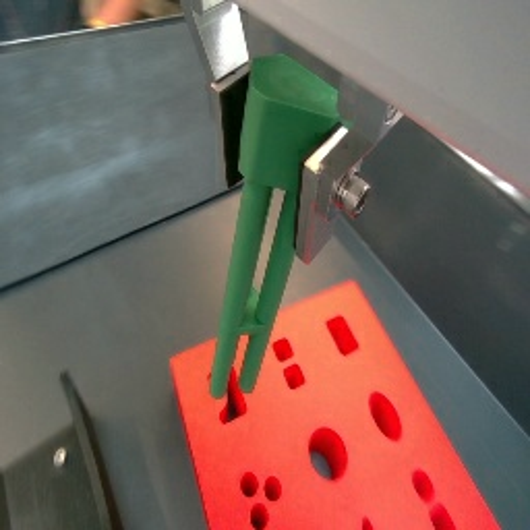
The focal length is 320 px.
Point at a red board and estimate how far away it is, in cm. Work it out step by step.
Location: (334, 392)
Opposite edges: (204, 497), (425, 403)
Apparent size = √((425 - 204)² + (497 - 403)²) = 240 px
Physical size ≈ 22.7 cm
Distance = focal length · physical size / apparent size = 320 · 22.7 / 240 = 30.3 cm
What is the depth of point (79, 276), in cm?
41.8
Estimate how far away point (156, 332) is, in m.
0.391
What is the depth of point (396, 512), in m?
0.275
